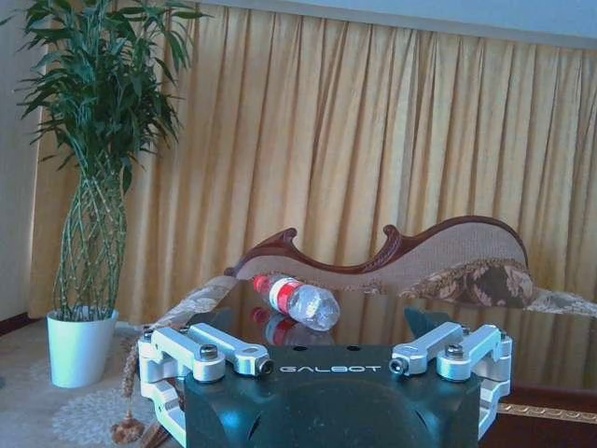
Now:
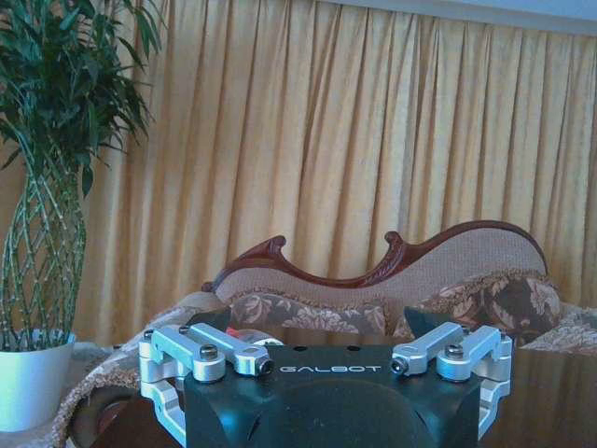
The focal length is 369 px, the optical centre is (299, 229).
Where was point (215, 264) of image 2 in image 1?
[233, 252]
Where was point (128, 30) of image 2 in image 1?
[160, 49]
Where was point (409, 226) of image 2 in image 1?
[407, 220]
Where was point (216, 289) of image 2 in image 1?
[237, 274]
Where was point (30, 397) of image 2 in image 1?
[84, 359]
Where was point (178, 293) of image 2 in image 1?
[201, 279]
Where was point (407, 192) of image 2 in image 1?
[405, 190]
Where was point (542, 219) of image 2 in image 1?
[530, 215]
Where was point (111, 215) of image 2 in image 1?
[143, 209]
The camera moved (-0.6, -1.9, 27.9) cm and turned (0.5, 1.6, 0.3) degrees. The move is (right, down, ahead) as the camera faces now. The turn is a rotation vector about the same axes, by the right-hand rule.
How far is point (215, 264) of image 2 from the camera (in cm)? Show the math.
Match in image 1: (233, 252)
Lens distortion: small
Without the rotation = (233, 252) rotated by (-0.5, -1.6, -0.3) degrees = (222, 256)
Parallax in y = 256 − 264 = -8 px, too small to triangulate
Depth by eye ≈ 229.6 cm
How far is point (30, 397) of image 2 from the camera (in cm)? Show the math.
Match in image 1: (84, 359)
Lens distortion: small
Without the rotation = (84, 359) rotated by (-0.5, -1.6, -0.3) degrees = (70, 366)
Parallax in x = 70 − 30 = 40 px
Pixels from centre = 70 − 299 = -229 px
Depth = (focal length × move right − pixels from centre × move ahead) / parallax = (369 × (-0.6) − (-229) × 27.9) / 40 = (-221.4 − (-6389.1)) / 40 = 6167.7 / 40 = 154.2 cm
